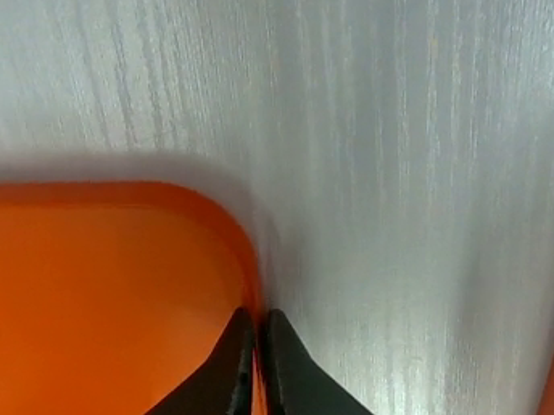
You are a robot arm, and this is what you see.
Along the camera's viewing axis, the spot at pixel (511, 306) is 5.4in out.
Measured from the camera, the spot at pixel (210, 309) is 5.8in away.
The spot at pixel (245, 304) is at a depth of 5.7in.
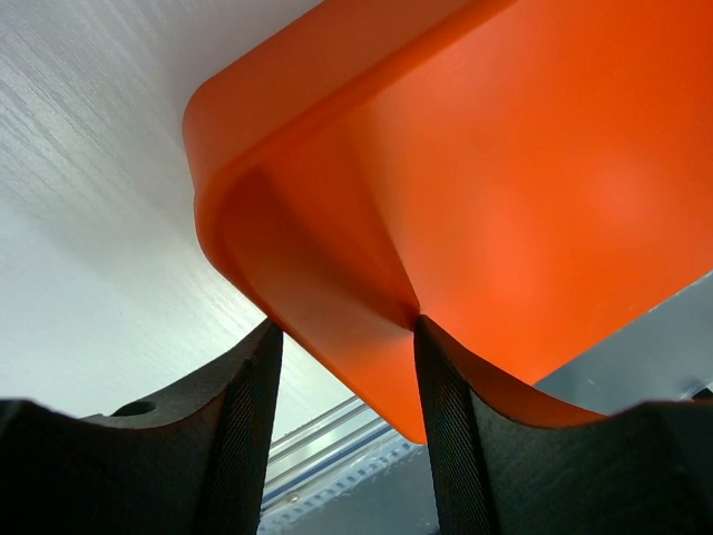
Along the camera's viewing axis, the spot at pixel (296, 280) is 4.6in out.
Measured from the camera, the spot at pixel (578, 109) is 4.7in away.
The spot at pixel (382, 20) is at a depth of 4.3in.
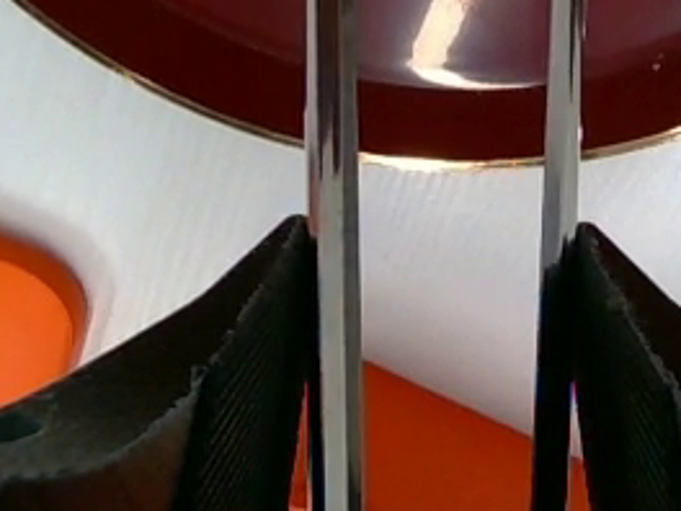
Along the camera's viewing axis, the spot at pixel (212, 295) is 4.3in out.
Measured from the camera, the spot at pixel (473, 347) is 11.9in away.
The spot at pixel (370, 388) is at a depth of 12.0in.
